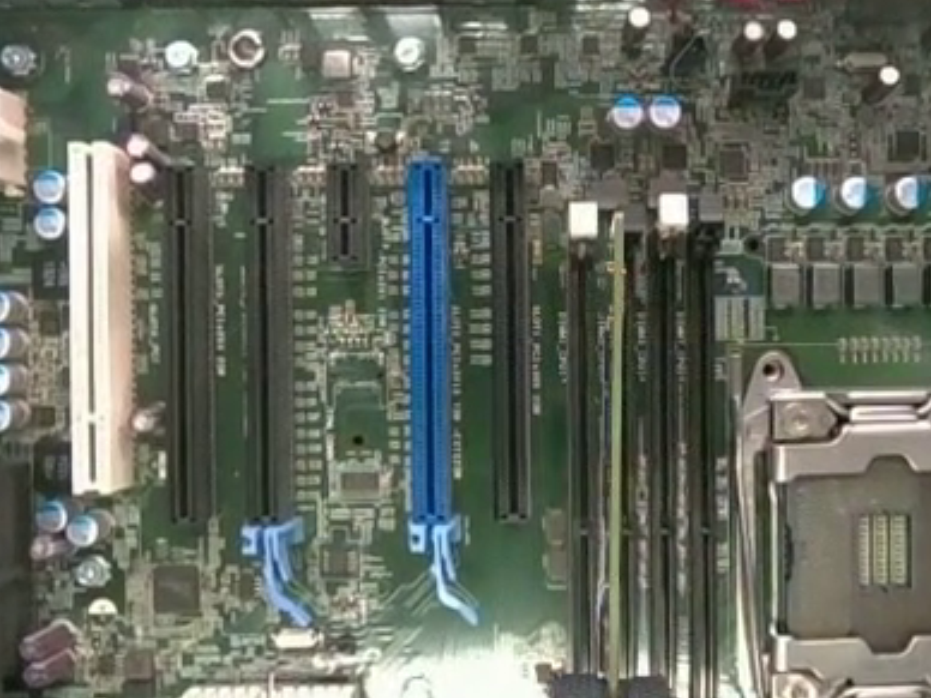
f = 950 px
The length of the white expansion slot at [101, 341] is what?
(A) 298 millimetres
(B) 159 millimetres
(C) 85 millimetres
(C)
